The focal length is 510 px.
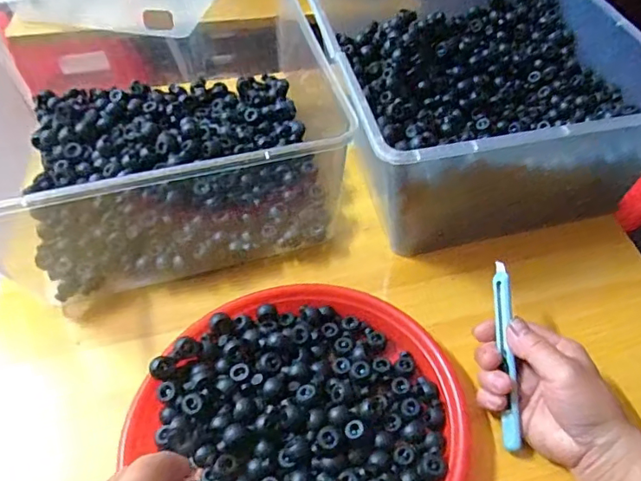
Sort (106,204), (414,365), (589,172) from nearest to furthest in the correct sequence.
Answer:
1. (414,365)
2. (589,172)
3. (106,204)

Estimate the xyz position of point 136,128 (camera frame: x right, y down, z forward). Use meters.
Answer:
(-0.171, -0.105, 0.528)

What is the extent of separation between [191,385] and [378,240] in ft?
0.727

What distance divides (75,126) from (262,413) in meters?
0.352

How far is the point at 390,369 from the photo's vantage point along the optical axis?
400 millimetres

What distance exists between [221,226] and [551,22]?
1.391ft

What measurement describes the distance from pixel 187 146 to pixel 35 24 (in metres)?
0.471

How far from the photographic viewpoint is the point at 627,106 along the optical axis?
47.1cm

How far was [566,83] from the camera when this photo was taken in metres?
0.526

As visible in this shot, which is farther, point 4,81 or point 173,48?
point 4,81

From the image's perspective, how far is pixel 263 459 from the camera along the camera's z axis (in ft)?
1.164

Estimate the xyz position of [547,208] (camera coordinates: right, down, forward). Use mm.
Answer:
(224, -32, 478)

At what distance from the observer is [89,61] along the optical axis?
1.396 metres

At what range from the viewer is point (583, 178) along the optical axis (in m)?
0.453

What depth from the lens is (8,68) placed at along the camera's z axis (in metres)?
1.340

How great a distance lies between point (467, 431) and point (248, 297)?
0.206 meters

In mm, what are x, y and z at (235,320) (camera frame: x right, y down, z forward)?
(-67, 66, 425)

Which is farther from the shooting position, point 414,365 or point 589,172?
point 589,172

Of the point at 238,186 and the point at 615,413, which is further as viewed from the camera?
the point at 238,186

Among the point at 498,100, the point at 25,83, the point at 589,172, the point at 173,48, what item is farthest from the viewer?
the point at 25,83

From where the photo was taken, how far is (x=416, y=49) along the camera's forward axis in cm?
55.5

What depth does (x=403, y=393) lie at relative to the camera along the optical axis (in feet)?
1.262

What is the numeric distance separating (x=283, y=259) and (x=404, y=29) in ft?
0.918
